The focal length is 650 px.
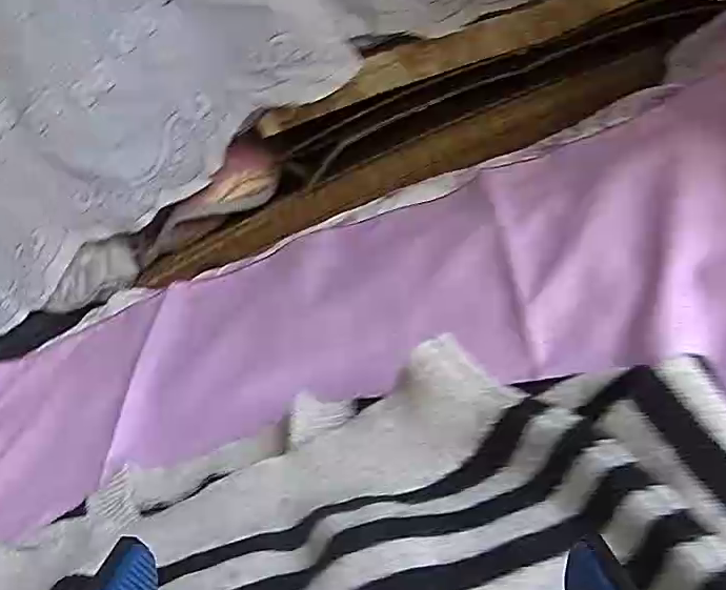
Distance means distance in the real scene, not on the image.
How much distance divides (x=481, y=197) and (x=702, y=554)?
287 millimetres

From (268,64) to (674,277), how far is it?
1.263ft

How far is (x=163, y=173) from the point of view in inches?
22.95

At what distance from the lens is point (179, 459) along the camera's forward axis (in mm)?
345

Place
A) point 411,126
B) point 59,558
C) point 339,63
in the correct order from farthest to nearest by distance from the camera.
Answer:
point 411,126, point 339,63, point 59,558

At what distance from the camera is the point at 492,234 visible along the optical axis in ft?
1.180

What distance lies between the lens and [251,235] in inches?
23.74

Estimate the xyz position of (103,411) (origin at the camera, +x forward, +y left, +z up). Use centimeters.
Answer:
(41.9, 18.0, -7.7)

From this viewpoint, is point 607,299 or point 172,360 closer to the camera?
point 607,299

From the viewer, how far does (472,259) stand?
354 millimetres

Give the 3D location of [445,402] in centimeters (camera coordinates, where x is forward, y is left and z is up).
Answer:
(25.9, -3.3, -4.3)

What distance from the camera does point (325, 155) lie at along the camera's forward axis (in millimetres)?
603

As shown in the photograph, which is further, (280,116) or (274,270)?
(280,116)

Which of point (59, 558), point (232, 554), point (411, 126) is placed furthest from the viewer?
point (411, 126)

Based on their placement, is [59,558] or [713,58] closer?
[59,558]

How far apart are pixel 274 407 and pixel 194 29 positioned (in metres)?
0.364

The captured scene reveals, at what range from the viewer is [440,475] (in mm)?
243

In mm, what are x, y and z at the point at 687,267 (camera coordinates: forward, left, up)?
(278, -151, 16)

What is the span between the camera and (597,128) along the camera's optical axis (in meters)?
0.452

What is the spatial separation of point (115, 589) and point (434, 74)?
1.818 feet

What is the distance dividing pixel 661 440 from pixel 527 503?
0.051 meters

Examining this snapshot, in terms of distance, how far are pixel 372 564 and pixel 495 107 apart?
1.596 ft

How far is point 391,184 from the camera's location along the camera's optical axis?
59.3 centimetres
